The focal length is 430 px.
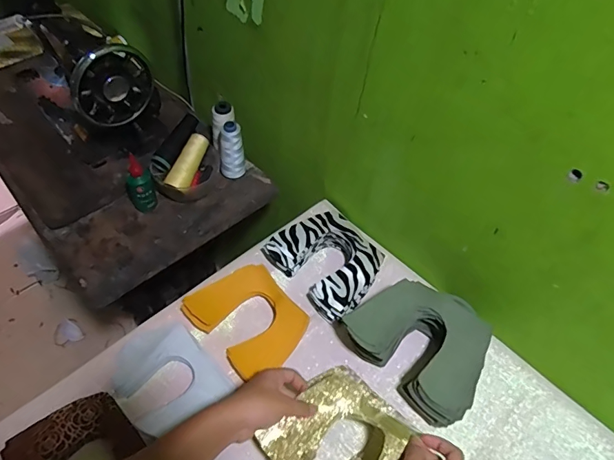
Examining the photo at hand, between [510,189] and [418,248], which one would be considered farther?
[418,248]

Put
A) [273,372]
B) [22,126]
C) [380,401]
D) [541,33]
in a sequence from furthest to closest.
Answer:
1. [22,126]
2. [380,401]
3. [273,372]
4. [541,33]

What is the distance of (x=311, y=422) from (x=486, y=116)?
1.284 ft

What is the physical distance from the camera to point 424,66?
509 mm

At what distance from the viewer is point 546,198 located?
0.478 metres

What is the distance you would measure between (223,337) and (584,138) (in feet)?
1.599

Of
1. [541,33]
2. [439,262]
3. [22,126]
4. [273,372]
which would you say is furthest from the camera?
[22,126]

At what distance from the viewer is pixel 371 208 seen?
2.301 feet

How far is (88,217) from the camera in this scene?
72.2 cm

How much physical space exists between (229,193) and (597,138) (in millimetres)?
552

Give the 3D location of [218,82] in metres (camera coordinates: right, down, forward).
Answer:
(-0.187, -0.309, 0.888)

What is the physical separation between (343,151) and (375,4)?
9.26 inches

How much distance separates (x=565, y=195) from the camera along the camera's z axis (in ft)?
1.518

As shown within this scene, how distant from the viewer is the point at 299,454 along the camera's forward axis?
471mm

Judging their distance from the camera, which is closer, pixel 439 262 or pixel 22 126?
pixel 439 262

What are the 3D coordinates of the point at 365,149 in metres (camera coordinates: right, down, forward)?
(0.086, -0.122, 0.656)

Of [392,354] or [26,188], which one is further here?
[26,188]

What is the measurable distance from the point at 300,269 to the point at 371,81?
0.986 ft

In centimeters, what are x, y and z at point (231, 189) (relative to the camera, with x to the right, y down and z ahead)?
(-14.3, -7.7, 79.5)

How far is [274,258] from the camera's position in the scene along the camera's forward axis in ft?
2.159

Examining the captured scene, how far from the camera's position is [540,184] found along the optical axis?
1.564 feet

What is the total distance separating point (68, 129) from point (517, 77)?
795mm

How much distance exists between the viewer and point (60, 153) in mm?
793
